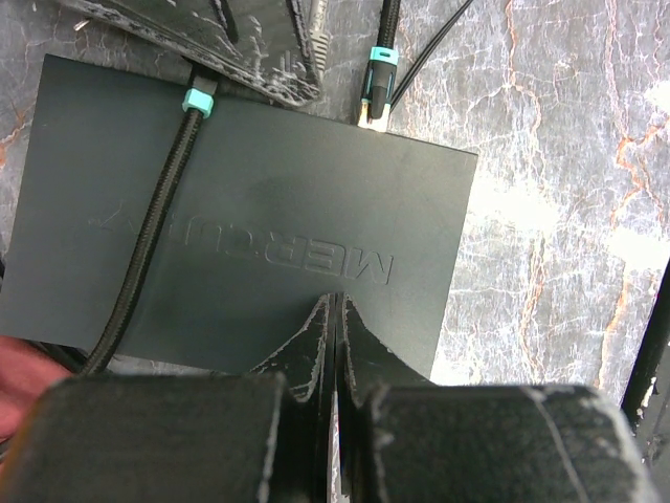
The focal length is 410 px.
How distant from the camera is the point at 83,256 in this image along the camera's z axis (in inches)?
5.70

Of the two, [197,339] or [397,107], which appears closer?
[197,339]

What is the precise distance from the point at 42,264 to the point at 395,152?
133 millimetres

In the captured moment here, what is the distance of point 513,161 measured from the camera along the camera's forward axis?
184mm

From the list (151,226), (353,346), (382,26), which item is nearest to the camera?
(353,346)

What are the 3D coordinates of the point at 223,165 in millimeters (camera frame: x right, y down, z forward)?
(-42, -32, 148)

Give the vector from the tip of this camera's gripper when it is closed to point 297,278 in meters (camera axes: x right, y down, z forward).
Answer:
(-0.014, -0.009, 0.003)

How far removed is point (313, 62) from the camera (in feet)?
0.468

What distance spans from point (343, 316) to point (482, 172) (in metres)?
0.104

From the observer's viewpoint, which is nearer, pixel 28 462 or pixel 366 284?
pixel 28 462

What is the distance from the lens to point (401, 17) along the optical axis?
0.582 feet

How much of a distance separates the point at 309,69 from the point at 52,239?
10.9 centimetres

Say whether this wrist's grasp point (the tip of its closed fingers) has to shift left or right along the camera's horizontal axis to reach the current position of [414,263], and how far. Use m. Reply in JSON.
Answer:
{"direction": "right", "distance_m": 0.029}

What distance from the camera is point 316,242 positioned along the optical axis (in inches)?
5.99

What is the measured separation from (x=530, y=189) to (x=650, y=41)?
3.49 inches

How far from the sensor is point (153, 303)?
0.148 metres

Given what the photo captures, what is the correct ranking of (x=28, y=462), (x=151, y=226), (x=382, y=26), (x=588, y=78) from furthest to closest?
(x=588, y=78), (x=382, y=26), (x=151, y=226), (x=28, y=462)

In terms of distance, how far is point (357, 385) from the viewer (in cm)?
7.3

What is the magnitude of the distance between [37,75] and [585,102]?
0.779 feet

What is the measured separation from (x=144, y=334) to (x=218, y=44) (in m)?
0.101

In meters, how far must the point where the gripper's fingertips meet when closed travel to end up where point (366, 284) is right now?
0.014

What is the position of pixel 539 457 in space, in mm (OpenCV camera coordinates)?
(15, 15, 30)

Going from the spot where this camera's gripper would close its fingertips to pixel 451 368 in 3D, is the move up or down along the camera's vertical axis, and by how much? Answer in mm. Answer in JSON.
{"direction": "down", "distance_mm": 34}

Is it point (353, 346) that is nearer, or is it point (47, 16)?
point (353, 346)

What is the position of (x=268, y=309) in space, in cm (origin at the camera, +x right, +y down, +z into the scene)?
(-2.7, 2.1, 15.1)

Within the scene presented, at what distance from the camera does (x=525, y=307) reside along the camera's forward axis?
188 mm

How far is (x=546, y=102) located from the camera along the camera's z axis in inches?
7.25
